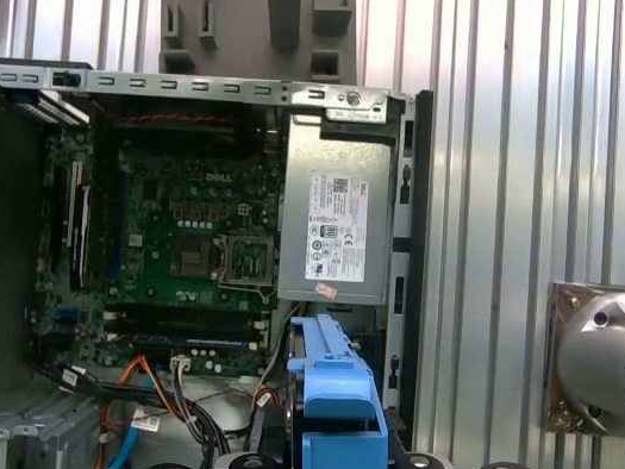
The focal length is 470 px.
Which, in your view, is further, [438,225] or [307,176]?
[438,225]

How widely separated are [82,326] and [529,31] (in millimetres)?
573

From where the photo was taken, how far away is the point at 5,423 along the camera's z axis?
34.3 cm

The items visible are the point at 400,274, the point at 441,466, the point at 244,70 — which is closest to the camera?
the point at 441,466

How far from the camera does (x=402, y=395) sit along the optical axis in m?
0.33

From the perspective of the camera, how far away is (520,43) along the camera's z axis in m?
0.53

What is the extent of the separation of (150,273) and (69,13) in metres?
0.30

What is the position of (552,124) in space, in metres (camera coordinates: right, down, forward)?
(0.264, -0.121, 0.528)

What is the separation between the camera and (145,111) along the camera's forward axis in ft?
1.13

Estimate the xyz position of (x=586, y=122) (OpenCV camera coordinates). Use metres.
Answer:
(0.301, -0.124, 0.530)

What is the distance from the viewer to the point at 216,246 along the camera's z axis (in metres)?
0.48

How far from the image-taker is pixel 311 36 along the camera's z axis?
509 mm

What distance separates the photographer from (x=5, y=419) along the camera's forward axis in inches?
13.88

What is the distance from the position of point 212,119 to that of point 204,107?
0.01m

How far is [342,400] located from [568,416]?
0.49m

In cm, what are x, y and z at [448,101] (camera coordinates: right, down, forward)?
(14.8, -14.4, 52.4)

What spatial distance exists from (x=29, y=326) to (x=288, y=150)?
0.33m

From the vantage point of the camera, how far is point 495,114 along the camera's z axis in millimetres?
526

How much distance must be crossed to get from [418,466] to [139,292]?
415 mm

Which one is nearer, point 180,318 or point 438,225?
point 180,318

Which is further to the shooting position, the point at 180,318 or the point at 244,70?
the point at 244,70

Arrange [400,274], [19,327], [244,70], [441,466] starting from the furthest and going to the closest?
1. [244,70]
2. [19,327]
3. [400,274]
4. [441,466]

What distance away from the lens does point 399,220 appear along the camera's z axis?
1.113 feet
